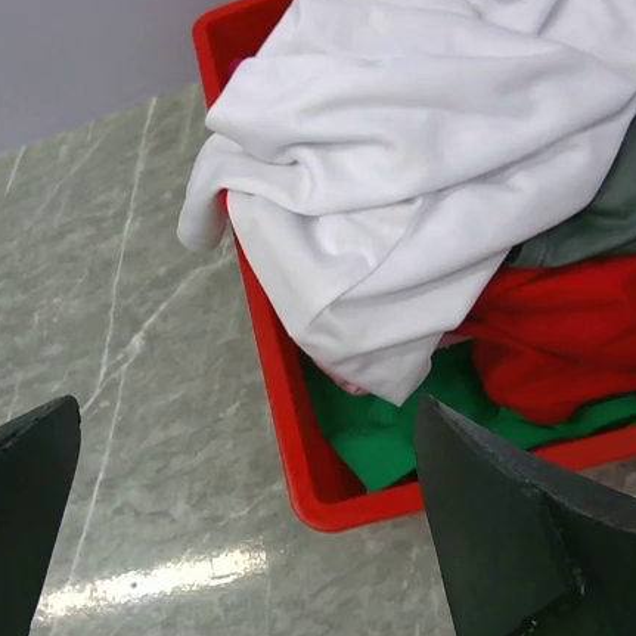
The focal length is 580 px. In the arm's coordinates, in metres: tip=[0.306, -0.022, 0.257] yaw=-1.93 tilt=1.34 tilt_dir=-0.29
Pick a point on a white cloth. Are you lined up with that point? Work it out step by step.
White cloth: at (405, 133)
Spot straight below the gripper: (348, 517)
Gap right in the picture ≈ 0.052 m
Gap up in the picture ≈ 0.169 m
Picture right, in the arm's axes = (cos(yaw), sin(yaw)) = (cos(-1.93), sin(-1.93)) = (-0.352, -0.936)
Picture up, in the arm's axes = (-sin(yaw), cos(yaw)) = (0.936, -0.352)
Move = gap right × picture right + gap up × picture up = 0.052 × (-0.352, -0.936) + 0.169 × (0.936, -0.352) = (0.140, -0.108) m
Target = tip + move = (0.306, -0.022) + (0.140, -0.108) = (0.446, -0.130) m
Length of the move = √(0.140² + (-0.108)²) = 0.177 m
Lined up (within 0.02 m)? 0.177 ≥ 0.02, so no
